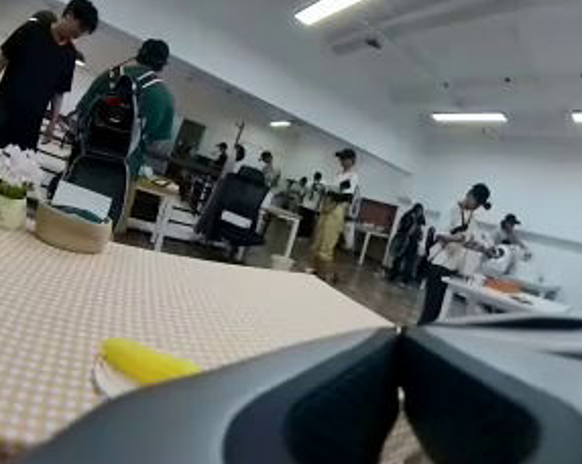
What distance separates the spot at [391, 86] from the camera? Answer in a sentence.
Its depth is about 4.7m.
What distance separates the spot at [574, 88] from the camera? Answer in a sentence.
Its depth is about 2.5m.
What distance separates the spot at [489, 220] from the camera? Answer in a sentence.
Its depth is about 4.3m.
